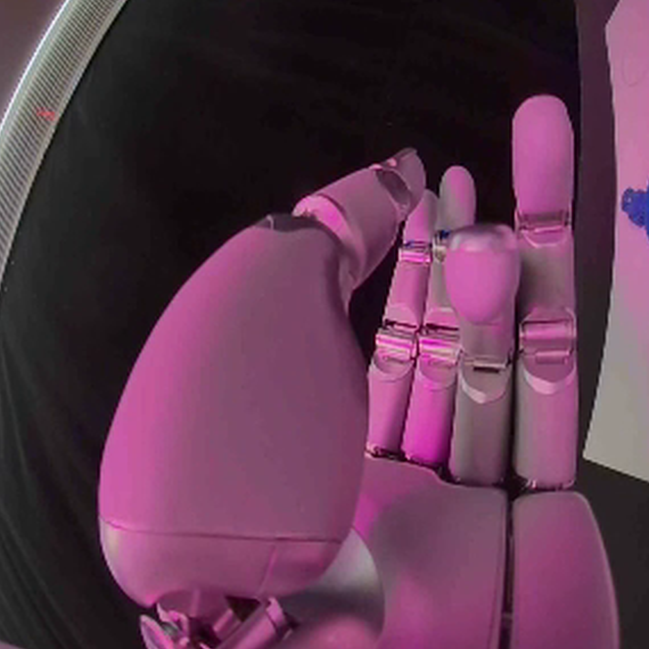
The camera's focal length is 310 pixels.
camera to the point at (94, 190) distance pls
76.4 cm.

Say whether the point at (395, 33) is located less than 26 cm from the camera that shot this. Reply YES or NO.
NO.

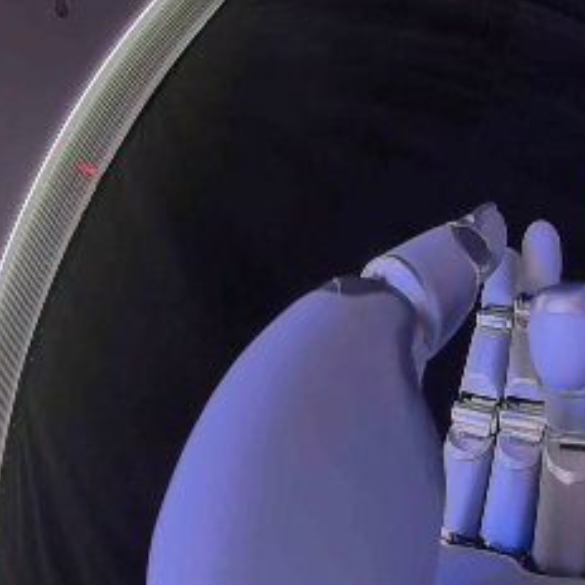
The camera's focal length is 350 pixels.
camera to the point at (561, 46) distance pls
61.2 cm.

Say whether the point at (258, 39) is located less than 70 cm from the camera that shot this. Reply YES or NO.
NO.

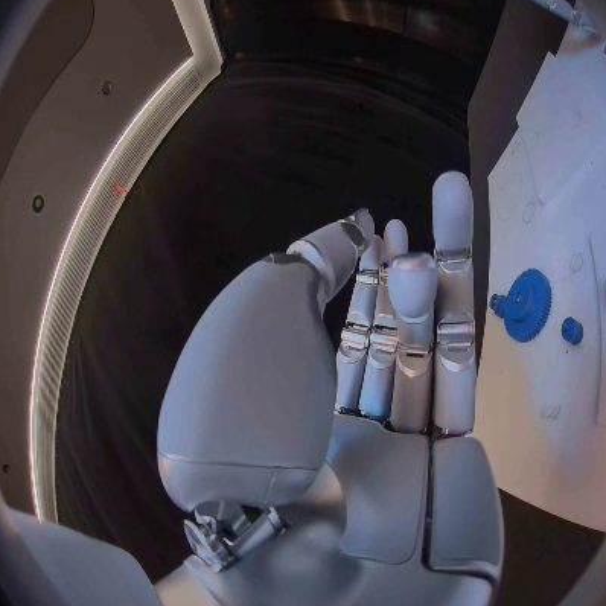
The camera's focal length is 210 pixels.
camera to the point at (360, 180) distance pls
64.6 cm.

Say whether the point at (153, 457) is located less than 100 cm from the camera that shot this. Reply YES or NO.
YES.

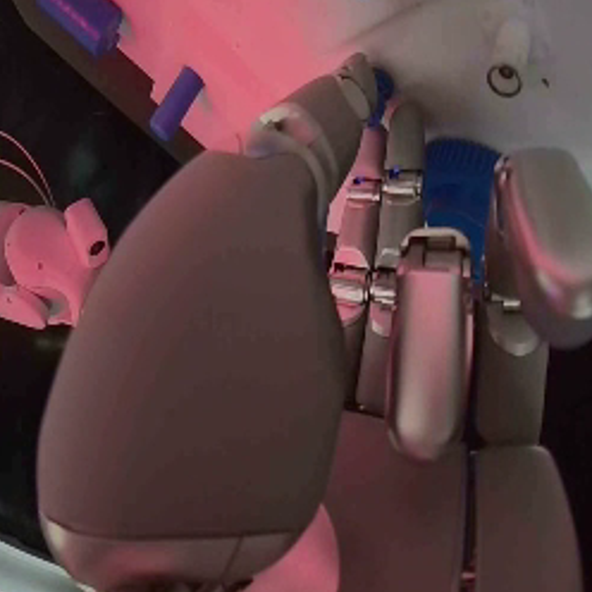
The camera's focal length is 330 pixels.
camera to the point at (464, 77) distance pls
8.6 cm.

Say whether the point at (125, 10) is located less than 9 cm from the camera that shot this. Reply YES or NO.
NO.

